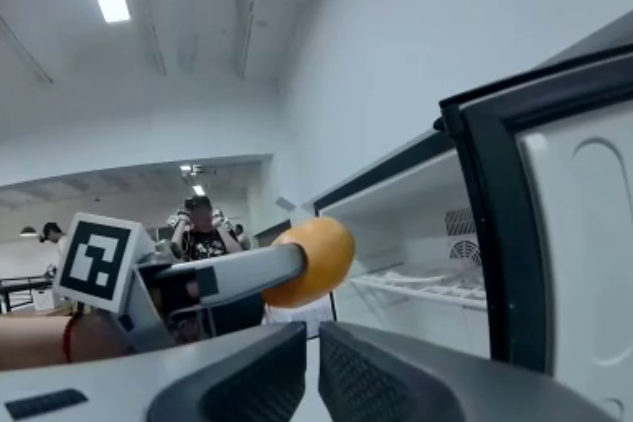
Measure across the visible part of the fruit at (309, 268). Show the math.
Physical span ≈ 7.0 cm
Opposite edges: (302, 303), (321, 218)
Span in the image = √((321 - 302)² + (303 - 218)²) = 87 px
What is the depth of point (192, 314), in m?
0.16
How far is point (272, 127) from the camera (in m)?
2.63
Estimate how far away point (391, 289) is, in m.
0.37
